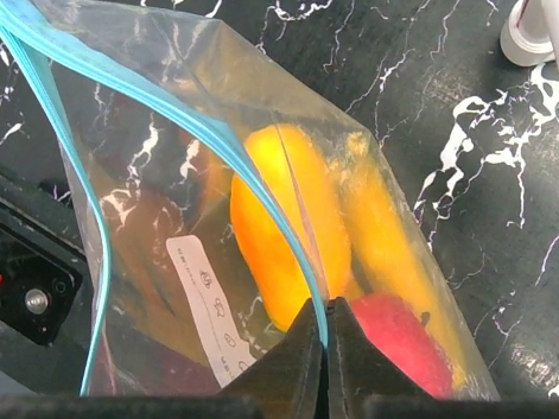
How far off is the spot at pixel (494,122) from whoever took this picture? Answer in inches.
12.7

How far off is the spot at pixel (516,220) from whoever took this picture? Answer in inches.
12.7

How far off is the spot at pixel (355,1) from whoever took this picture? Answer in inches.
13.5

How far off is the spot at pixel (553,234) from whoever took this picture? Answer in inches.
12.4

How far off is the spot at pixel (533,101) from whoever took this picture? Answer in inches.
12.4

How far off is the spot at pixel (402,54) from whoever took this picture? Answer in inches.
13.2

